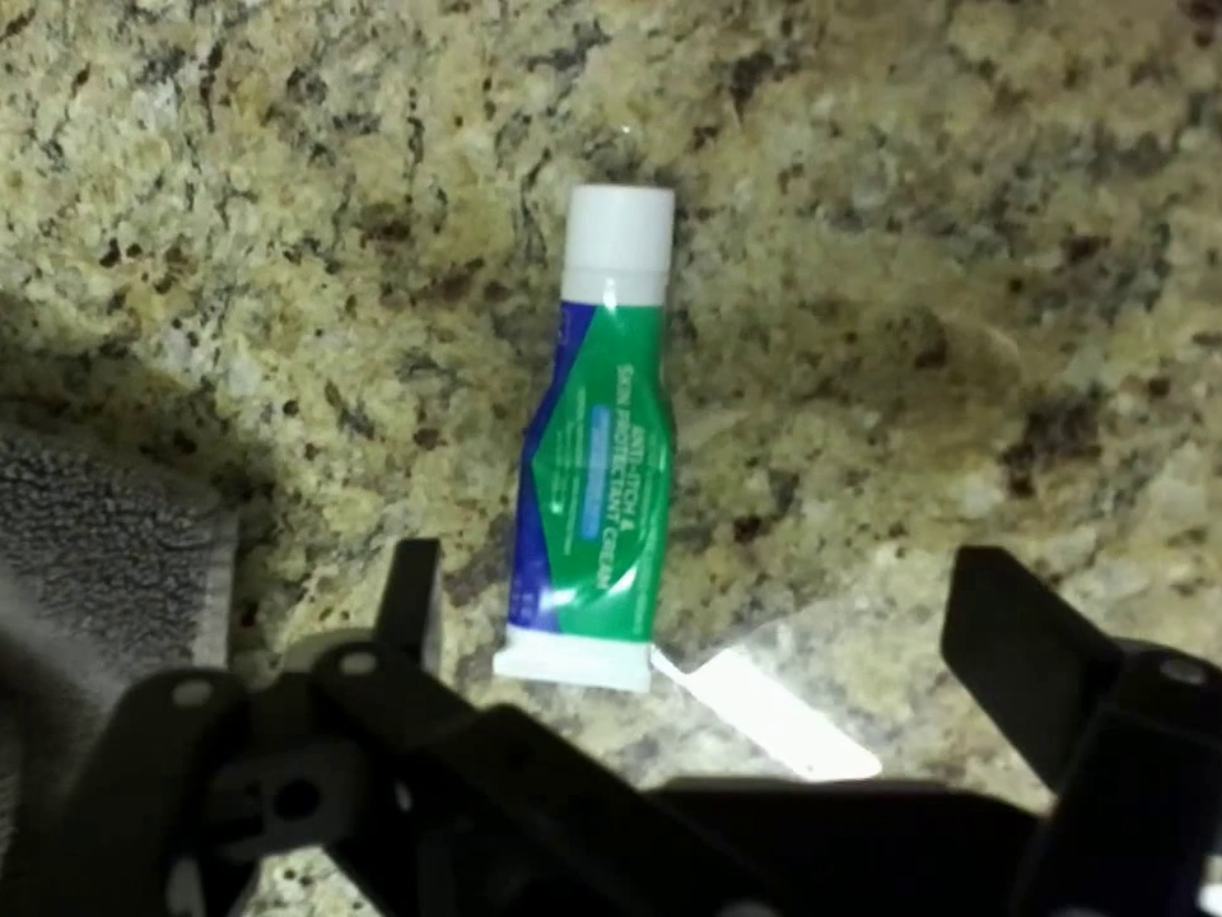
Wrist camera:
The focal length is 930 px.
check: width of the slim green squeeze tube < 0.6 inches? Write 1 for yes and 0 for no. 0
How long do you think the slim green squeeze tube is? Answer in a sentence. In the real world, the longest dimension of the slim green squeeze tube is about 4.5 inches.
